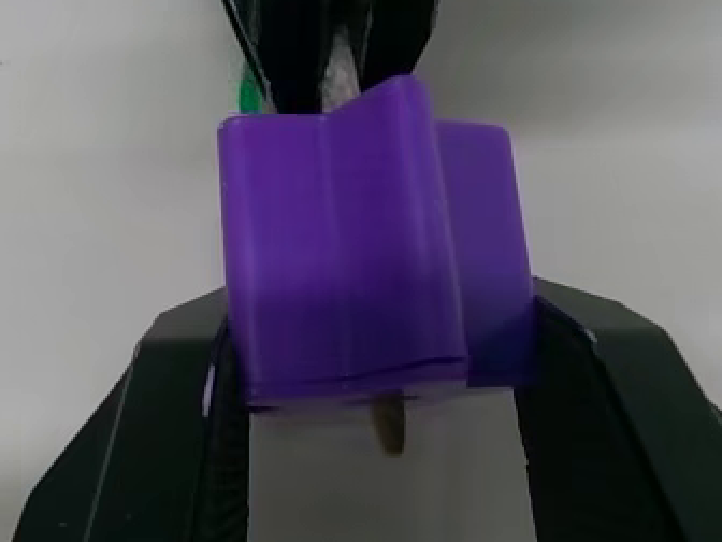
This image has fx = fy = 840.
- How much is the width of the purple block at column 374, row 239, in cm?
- about 3.0 cm
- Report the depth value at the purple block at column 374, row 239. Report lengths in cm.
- about 7.8 cm
